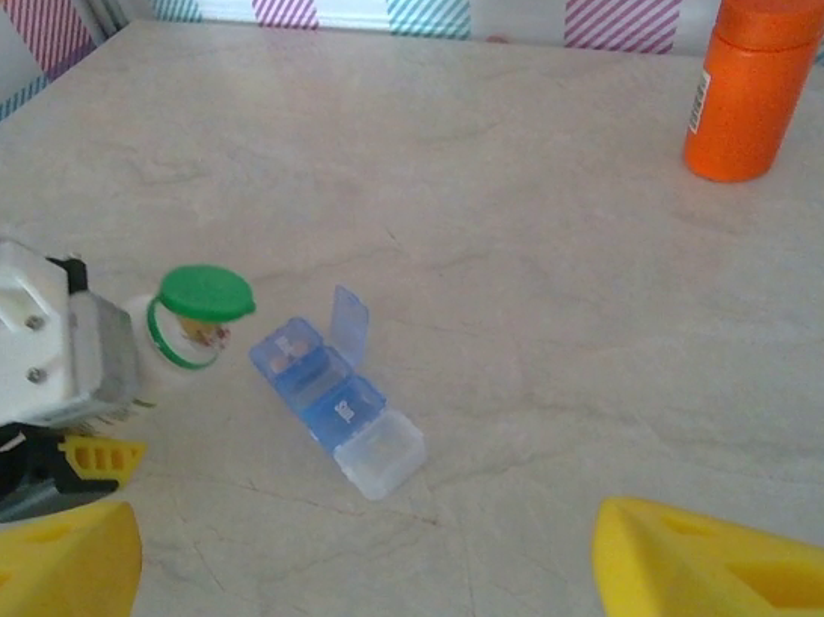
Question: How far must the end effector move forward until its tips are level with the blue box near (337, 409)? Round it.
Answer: approximately 7in

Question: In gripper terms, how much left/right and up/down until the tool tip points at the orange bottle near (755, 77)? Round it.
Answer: right by 9in / up by 2in

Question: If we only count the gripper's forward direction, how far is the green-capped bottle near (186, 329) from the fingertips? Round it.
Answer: approximately 6in

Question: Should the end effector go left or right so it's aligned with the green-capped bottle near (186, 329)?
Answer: left

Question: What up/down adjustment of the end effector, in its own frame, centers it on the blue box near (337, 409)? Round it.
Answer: down by 4in

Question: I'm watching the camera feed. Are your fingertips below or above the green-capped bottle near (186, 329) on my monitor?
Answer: below

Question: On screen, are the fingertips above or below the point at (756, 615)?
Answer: above

